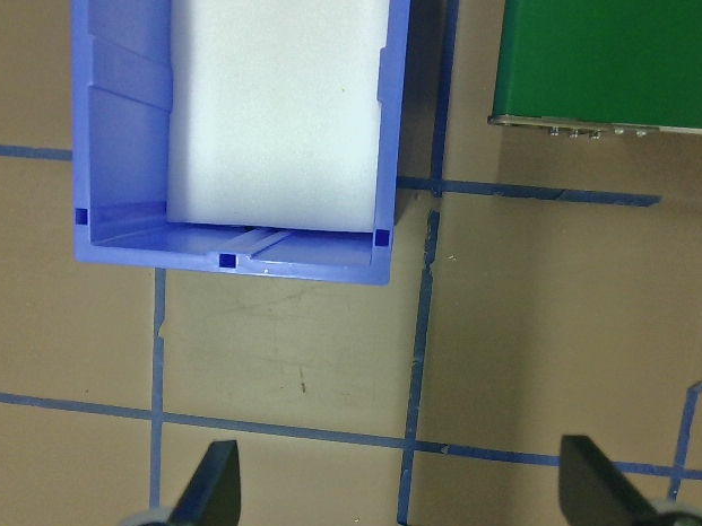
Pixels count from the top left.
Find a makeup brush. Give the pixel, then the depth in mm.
not in frame
Can you see the bin? Yes or no?
yes
